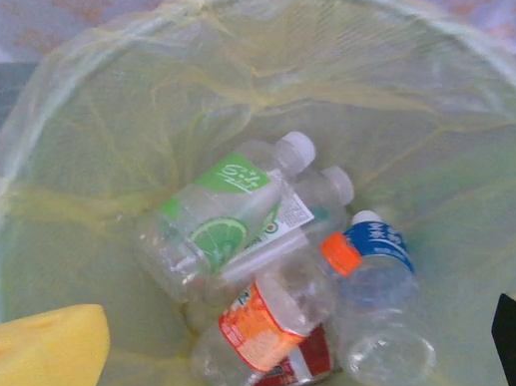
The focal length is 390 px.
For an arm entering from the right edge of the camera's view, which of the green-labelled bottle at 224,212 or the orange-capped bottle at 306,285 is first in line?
the orange-capped bottle
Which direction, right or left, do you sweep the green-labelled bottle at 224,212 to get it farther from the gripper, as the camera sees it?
left
